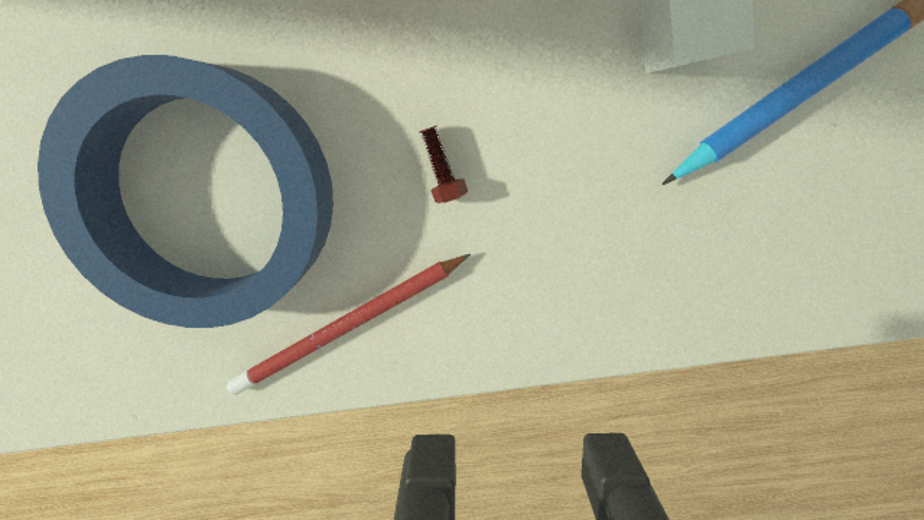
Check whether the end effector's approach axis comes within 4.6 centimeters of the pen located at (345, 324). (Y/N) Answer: N.
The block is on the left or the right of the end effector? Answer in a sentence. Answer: Relative to my fingers, the block is on my right.
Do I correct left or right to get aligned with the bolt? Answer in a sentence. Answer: In this image, the bolt sits on the gripper's left.
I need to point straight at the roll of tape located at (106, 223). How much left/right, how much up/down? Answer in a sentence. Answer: The planar move that aligns the end effector with the roll of tape is 15.4 centimeters left and 3.4 centimeters up.
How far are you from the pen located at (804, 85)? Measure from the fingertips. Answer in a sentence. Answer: The distance separating the pen located at (804, 85) from the fingertips is 17.7 centimeters.
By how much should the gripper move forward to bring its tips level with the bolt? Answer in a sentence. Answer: The approach depth from the fingertips to the bolt is about 10.2 centimeters.
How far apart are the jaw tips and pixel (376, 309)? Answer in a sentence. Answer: From the fingertips, the distance to pixel (376, 309) comes to 11.5 centimeters.
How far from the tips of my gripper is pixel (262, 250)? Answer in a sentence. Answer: From the end effector fingertips to pixel (262, 250) it is 15.0 centimeters.
